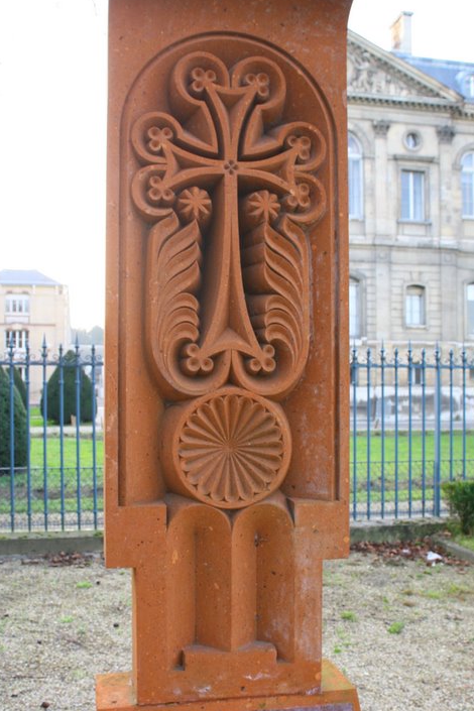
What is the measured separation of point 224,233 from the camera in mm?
2419

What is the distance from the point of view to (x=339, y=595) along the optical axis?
6569 mm

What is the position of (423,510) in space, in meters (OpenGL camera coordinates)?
(2.29, -1.92, -9.10)

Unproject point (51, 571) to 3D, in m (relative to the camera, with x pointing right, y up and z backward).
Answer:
(-1.86, -2.17, -7.26)

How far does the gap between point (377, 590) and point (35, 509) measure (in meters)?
5.03

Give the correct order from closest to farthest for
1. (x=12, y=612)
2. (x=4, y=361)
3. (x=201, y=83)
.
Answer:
(x=201, y=83) → (x=12, y=612) → (x=4, y=361)

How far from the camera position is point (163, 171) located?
2.38 meters

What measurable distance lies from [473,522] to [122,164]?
756 cm

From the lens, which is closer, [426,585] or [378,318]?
[426,585]

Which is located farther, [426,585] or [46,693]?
[426,585]

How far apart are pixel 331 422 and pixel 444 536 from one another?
694 centimetres

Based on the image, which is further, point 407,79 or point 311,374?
point 407,79

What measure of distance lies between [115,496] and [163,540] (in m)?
0.21

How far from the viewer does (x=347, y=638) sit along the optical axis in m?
5.38

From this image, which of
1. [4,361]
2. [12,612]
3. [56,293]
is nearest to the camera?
[12,612]

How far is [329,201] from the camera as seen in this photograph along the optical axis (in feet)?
8.44

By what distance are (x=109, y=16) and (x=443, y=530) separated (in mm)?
7838

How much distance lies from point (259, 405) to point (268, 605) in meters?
0.68

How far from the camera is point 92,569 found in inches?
292

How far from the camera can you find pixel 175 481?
2.35m

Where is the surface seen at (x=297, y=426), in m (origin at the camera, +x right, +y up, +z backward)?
(0.21, -0.24, -2.53)

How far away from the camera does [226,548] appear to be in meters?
2.38

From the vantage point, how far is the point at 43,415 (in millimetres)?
9606
